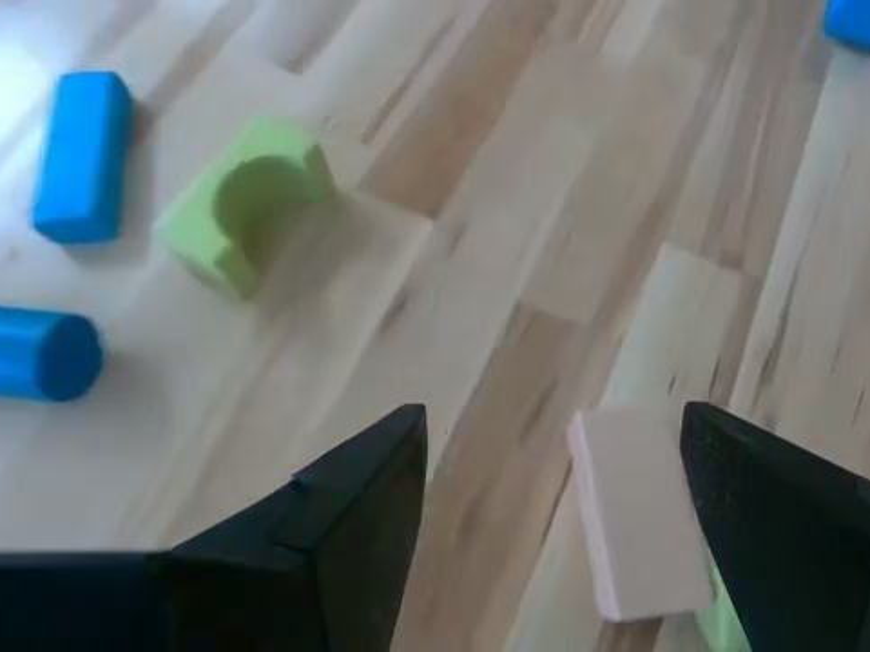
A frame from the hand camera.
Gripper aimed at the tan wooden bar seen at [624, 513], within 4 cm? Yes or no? no
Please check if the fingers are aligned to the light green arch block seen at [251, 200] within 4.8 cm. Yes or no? no
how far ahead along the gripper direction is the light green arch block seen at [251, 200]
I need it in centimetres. 13.2
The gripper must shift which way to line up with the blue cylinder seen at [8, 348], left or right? left
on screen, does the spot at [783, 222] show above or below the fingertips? above
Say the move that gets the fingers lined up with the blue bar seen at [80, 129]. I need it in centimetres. left: 18.5, up: 5.2
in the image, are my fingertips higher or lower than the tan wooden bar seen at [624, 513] higher
